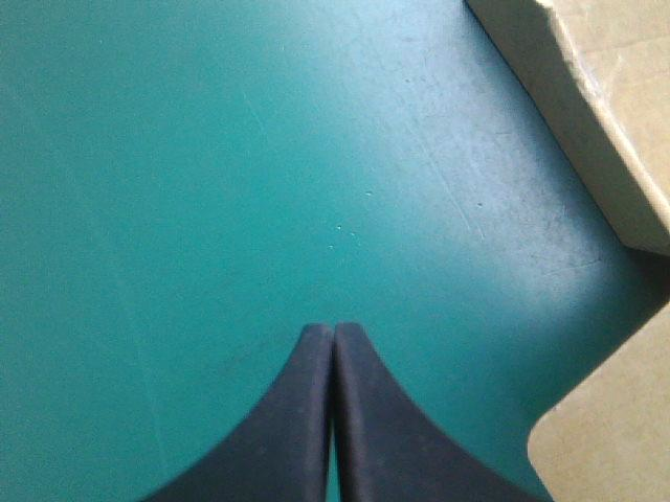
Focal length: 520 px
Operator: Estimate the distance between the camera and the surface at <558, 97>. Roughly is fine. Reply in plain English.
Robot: It's 279mm away.
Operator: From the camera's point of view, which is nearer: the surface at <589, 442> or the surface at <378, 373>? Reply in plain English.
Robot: The surface at <378, 373> is closer.
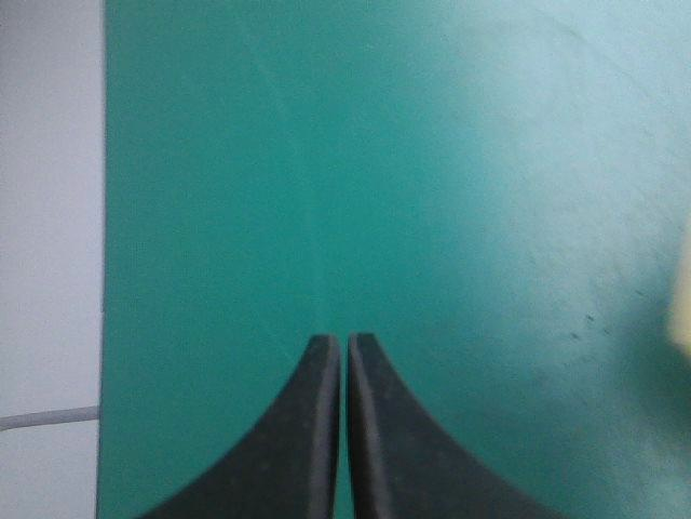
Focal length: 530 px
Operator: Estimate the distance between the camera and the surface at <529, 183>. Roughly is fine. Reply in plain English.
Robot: It's 340mm away.
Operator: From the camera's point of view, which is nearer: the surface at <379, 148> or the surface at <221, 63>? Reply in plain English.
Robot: The surface at <379, 148> is closer.
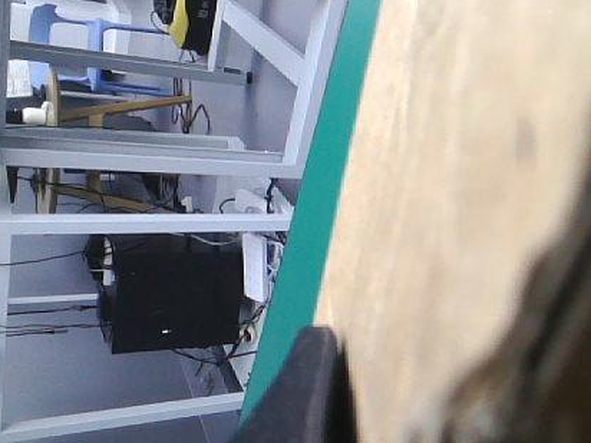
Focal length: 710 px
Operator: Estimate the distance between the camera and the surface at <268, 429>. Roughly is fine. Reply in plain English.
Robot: It's 85mm away.
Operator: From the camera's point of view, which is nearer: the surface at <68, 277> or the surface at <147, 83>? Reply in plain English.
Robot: The surface at <68, 277> is closer.
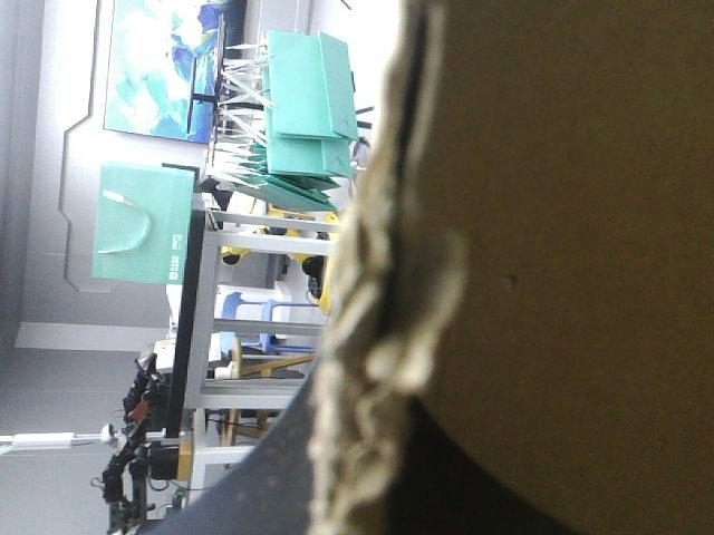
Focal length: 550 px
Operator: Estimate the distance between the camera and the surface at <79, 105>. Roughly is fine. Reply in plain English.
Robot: It's 5065mm away.
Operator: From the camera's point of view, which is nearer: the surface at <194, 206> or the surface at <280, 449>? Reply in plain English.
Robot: The surface at <280, 449> is closer.
